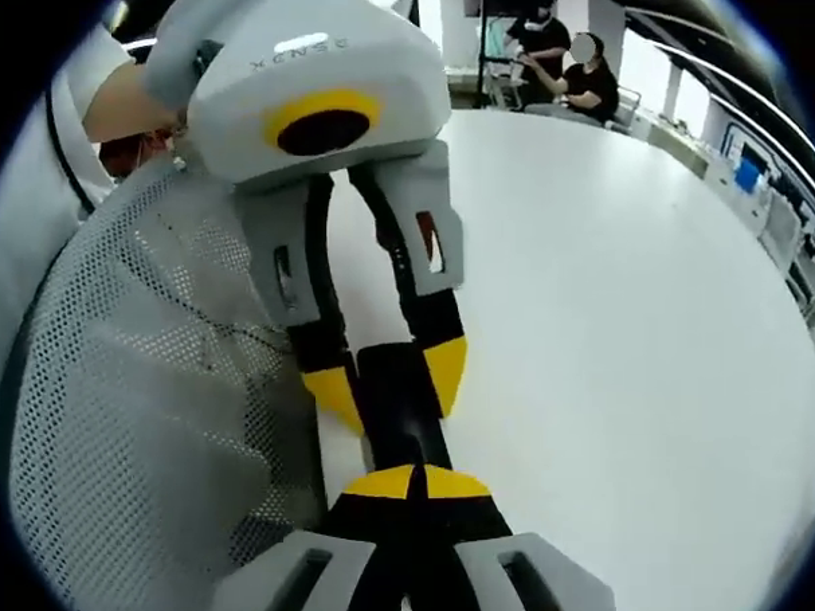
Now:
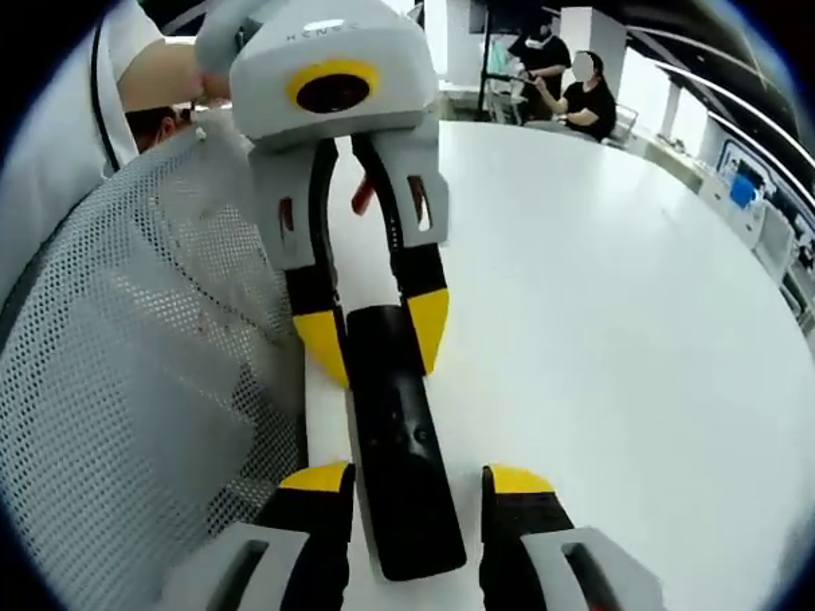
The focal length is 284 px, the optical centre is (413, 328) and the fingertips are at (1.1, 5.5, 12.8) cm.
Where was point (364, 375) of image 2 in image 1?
[380, 421]
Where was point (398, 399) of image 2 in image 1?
[417, 447]
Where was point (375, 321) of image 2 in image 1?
[387, 366]
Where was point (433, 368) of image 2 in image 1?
[450, 411]
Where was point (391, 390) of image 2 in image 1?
[409, 437]
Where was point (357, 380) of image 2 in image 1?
[373, 427]
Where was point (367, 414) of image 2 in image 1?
[385, 465]
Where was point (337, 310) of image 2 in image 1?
[347, 360]
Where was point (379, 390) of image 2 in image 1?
[397, 438]
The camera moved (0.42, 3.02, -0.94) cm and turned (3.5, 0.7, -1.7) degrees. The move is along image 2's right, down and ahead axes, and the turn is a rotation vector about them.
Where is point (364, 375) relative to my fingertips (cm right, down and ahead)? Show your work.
In image 1: (380, 421)
Lens distortion: small
Corrected for the turn = (380, 421) rotated by (-3.5, -0.7, 1.7) degrees = (373, 440)
Disparity in y = 440 - 375 = 65 px
Pixels from centre = 440 - 328 = 112 px
Depth = (focal length * move down - pixels from centre * move ahead) / disparity = (284 * 3.02 - 112 * (-0.94)) / 65 = (857.68 - (-105.28)) / 65 = 962.96 / 65 = 14.8 cm
Right of the camera = (x - centre x) * depth / focal length = (364 - 413) * 14.8 / 284 = -2.6 cm
Down from the camera = (y - centre y) * depth / focal length = (375 - 328) * 14.8 / 284 = 2.4 cm
From the fingertips = (right, down, depth) - fingertips = (-2.6, 2.4, 14.8) - (1.1, 5.5, 12.8) = (-3.7, -3.1, 2.0) cm
Would closing now pinch that exact spot? no
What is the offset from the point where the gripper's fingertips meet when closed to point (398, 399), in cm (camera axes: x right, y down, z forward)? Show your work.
In image 1: (417, 447)
Lens distortion: small
Corrected for the turn = (417, 447) rotated by (-3.5, -0.7, 1.7) degrees = (410, 468)
Disparity in y = 468 - 399 = 69 px
Pixels from centre = 468 - 328 = 140 px
Depth = (focal length * move down - pixels from centre * move ahead) / disparity = (284 * 3.02 - 140 * (-0.94)) / 69 = (857.68 - (-131.6)) / 69 = 989.28 / 69 = 14.3 cm
Right of the camera = (x - centre x) * depth / focal length = (398 - 413) * 14.3 / 284 = -0.8 cm
Down from the camera = (y - centre y) * depth / focal length = (399 - 328) * 14.3 / 284 = 3.6 cm
From the fingertips = (right, down, depth) - fingertips = (-0.8, 3.6, 14.3) - (1.1, 5.5, 12.8) = (-1.9, -1.9, 1.5) cm
Would closing now pinch that exact spot? no
